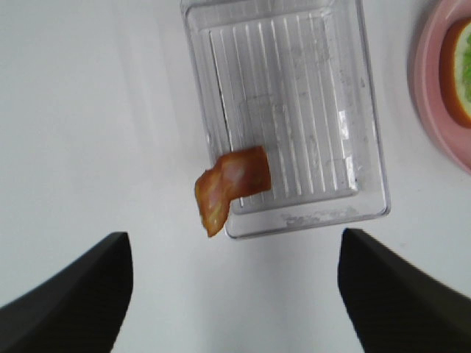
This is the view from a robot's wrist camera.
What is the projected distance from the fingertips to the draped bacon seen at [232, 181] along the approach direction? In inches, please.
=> Roughly 7.7 inches.
